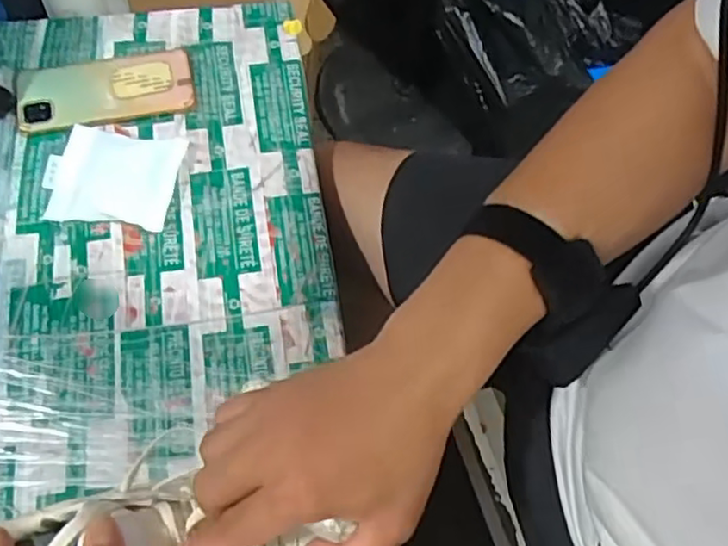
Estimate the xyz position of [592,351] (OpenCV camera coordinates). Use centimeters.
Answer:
(13.2, 4.6, 39.4)

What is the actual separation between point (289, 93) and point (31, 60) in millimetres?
265

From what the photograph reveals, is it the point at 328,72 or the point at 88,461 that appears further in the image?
the point at 328,72

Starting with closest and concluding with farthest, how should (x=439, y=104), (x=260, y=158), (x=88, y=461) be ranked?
(x=88, y=461)
(x=260, y=158)
(x=439, y=104)

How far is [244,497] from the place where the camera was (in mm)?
354

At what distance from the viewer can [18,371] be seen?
52.9cm

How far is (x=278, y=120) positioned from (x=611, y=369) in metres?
0.40

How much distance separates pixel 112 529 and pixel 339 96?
123.5 centimetres

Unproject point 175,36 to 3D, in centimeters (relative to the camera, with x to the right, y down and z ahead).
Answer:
(-19.4, -24.3, 68.3)

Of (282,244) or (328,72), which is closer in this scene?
(282,244)

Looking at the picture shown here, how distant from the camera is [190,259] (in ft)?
1.90

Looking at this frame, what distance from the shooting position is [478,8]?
1235mm

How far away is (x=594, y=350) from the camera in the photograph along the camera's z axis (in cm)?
39.4

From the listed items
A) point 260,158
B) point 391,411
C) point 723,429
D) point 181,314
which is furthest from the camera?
point 260,158

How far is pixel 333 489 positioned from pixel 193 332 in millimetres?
257

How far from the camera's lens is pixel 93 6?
0.71 m

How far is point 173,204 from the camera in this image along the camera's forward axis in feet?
1.98

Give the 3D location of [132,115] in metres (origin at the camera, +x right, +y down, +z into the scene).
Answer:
(-0.221, -0.150, 0.635)

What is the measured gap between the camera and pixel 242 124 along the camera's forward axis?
25.34 inches

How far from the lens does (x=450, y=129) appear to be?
1.41 metres

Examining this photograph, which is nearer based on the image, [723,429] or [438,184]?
[723,429]

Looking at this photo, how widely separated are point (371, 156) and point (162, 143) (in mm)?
200

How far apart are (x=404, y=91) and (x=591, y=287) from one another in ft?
3.92
